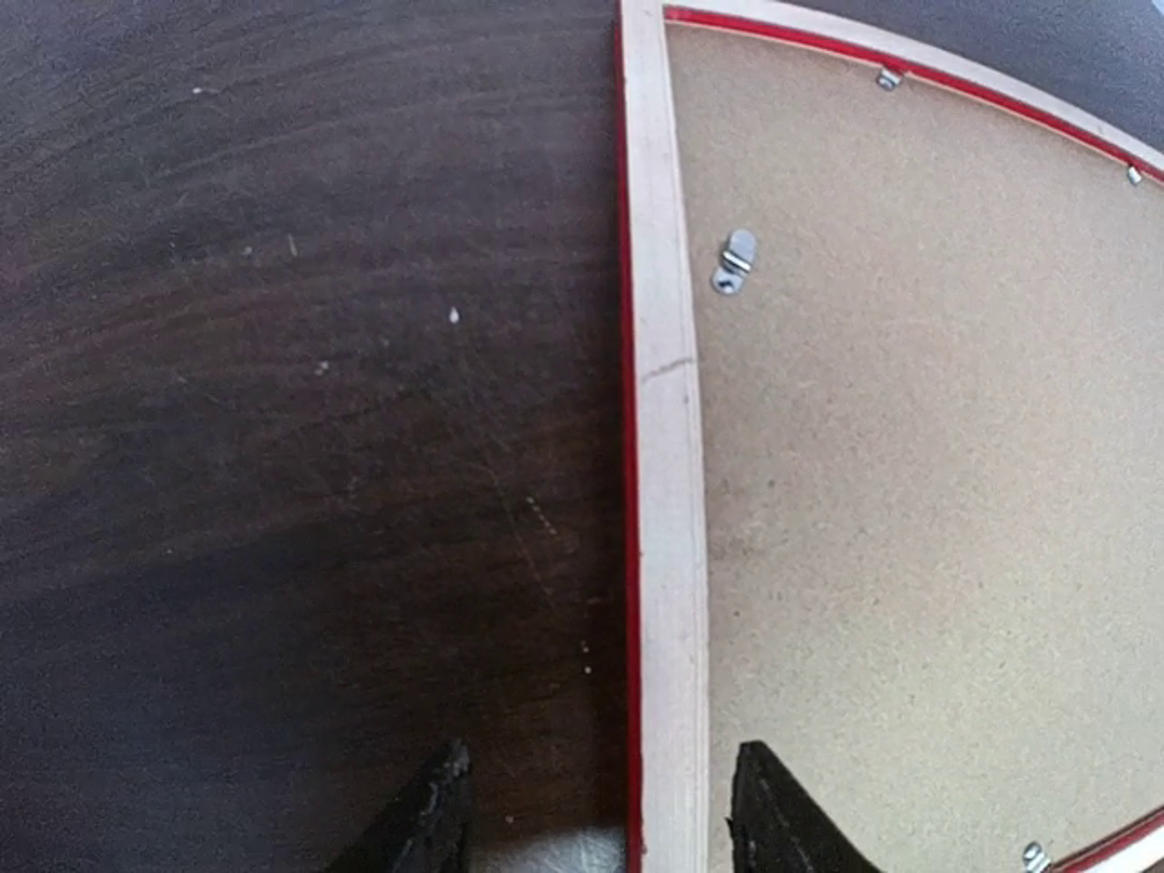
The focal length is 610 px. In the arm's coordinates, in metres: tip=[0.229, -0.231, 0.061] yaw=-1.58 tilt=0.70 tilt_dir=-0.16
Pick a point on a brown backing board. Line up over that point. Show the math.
Brown backing board: pixel (932, 382)
Spot straight below the gripper: (576, 722)
Offset right in the picture ≈ 0.102 m
Offset up in the picture ≈ 0.091 m
Picture right, in the arm's axes = (cos(yaw), sin(yaw)) = (cos(-1.58), sin(-1.58)) = (-0.009, -1.000)
Picture up, in the arm's axes = (-sin(yaw), cos(yaw)) = (1.000, -0.009)
Move = offset right * picture right + offset up * picture up = 0.102 * (-0.009, -1.000) + 0.091 * (1.000, -0.009) = (0.090, -0.103) m
New position = tip + move = (0.229, -0.231) + (0.090, -0.103) = (0.319, -0.334) m
Length of the move = sqrt(0.090^2 + (-0.103)^2) = 0.137 m
Lined up before the move (within 0.02 m)? 0.137 >= 0.02, so no
